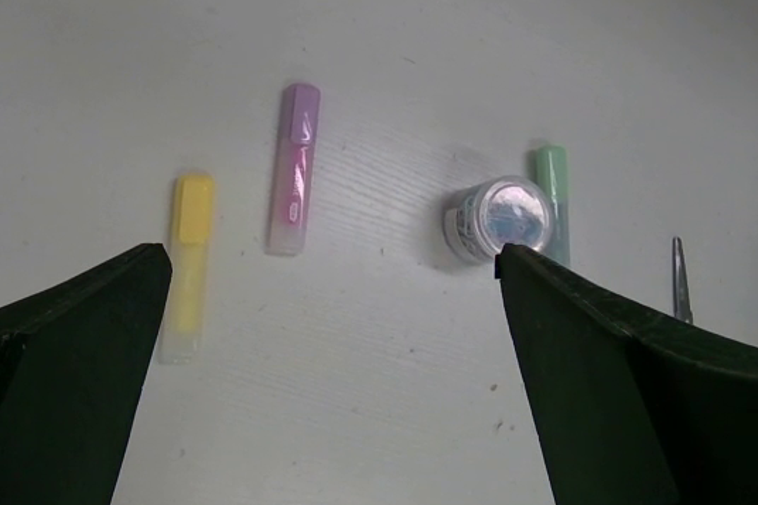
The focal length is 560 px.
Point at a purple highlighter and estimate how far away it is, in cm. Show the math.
Position in the image: (299, 123)
Opposite edges: (285, 255), (302, 83)
Apparent size = √((302 - 285)² + (255 - 83)²) = 173 px
Actual size ≈ 11.8 cm
Distance from the camera = focal length · actual size / apparent size = 560 · 11.8 / 173 = 38.2 cm
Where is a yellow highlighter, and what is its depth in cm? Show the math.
Position in the image: (195, 190)
Opposite edges: (178, 362), (197, 174)
Apparent size = √((197 - 178)² + (362 - 174)²) = 189 px
Actual size ≈ 11.8 cm
Distance from the camera = focal length · actual size / apparent size = 560 · 11.8 / 189 = 35.0 cm
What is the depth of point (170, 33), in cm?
37.3
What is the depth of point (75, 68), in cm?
35.3
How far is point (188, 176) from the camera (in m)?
0.356
